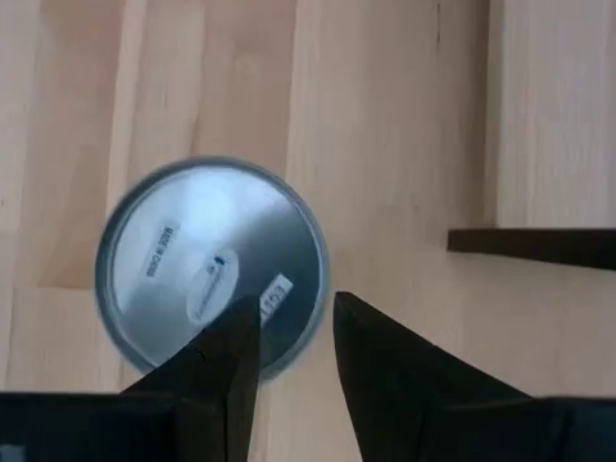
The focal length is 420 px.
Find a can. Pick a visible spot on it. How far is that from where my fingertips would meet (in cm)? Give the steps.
Where the fingertips would meet: pixel (294, 307), depth ≈ 11.0 cm
Can: pixel (211, 236), depth ≈ 12.1 cm
Ahead = object depth − fingertip depth = 12.1 − 11.0 = 1.1 cm
Right of the fingertips ≈ -2.3 cm
Down from the fingertips ≈ -1.9 cm
Total distance = √(ahead² + right² + down²) = √(1.1² + (-2.3)² + (-1.9)²) = 3.2 cm
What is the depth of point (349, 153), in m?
0.215
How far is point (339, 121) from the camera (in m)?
0.217
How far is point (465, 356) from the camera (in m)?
0.205
